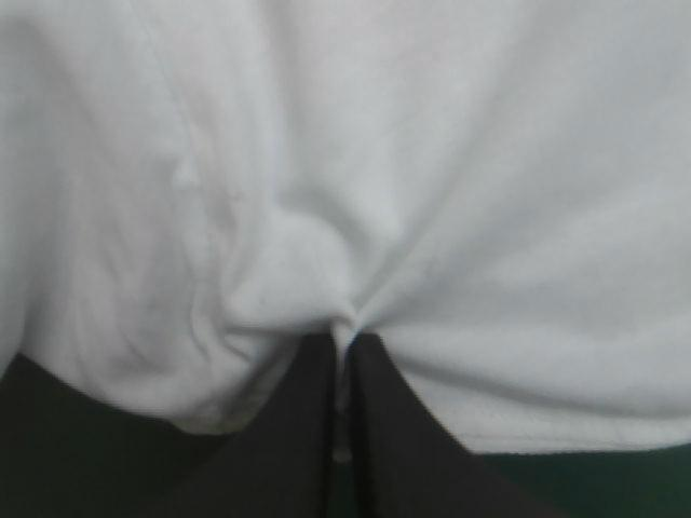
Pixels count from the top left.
Does the spot at (253, 475) appear closer to the camera than the spot at (663, 410) in this picture? Yes.
What depth does the camera see the spot at (300, 136) at, in centimetres? From the look of it, the spot at (300, 136) is 10.8 cm from the camera.
What's the range from the camera to the spot at (63, 186), in centimetres? In camera coordinates, the spot at (63, 186) has a depth of 11.6 cm.
Depth reading at the spot at (511, 353), in centimetres? From where the picture was taken, the spot at (511, 353) is about 11.8 cm away.
